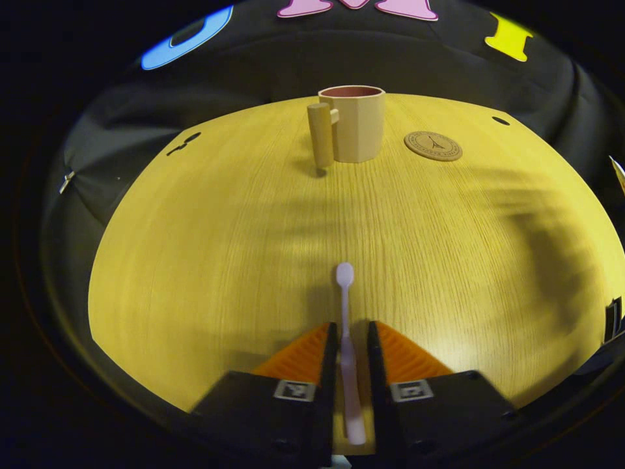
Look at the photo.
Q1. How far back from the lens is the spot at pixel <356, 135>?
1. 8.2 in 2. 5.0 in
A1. 1. 8.2 in

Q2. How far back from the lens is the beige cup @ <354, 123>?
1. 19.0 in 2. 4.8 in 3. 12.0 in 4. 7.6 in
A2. 4. 7.6 in

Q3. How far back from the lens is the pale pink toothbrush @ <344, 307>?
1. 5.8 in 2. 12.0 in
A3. 1. 5.8 in

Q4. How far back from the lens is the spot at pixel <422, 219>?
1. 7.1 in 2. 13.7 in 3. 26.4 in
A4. 1. 7.1 in

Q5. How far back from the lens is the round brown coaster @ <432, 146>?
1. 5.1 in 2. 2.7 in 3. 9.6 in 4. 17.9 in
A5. 3. 9.6 in

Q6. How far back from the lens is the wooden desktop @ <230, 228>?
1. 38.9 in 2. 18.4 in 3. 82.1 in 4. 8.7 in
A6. 4. 8.7 in

